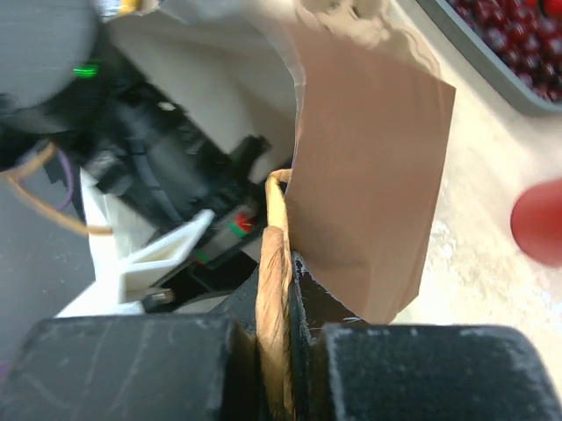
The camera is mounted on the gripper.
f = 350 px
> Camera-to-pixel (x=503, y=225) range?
431 mm
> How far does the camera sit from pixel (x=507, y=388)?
30 mm
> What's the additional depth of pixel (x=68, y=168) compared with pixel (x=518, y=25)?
139 mm
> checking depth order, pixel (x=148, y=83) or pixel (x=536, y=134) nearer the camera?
Pixel (x=148, y=83)
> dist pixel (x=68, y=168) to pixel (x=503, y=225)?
624 mm
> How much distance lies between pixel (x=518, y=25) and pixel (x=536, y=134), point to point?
133 mm
